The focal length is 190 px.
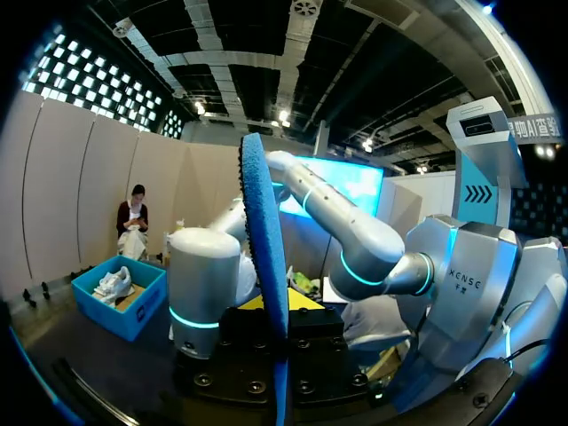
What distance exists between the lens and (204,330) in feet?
0.65

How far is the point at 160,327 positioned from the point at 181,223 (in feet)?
5.01

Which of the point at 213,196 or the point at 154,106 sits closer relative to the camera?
the point at 213,196

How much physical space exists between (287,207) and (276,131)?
18.929 ft

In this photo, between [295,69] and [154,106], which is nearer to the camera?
[295,69]

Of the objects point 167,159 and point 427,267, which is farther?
point 167,159

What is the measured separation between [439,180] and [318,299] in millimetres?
2514

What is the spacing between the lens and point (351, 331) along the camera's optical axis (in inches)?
32.69

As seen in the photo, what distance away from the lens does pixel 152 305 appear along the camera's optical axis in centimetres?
56.1

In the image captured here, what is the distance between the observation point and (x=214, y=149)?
2424mm

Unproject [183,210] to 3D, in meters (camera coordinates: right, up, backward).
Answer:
(-1.491, 0.095, -2.544)

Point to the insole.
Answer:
[267,267]

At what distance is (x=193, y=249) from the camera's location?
19.0 cm

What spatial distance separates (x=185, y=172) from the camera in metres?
2.50

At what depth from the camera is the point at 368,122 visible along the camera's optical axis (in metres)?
5.10

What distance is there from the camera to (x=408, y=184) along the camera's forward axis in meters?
2.81

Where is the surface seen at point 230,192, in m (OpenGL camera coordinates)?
(-0.699, 0.334, -2.432)

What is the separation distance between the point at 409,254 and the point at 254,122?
7238 mm
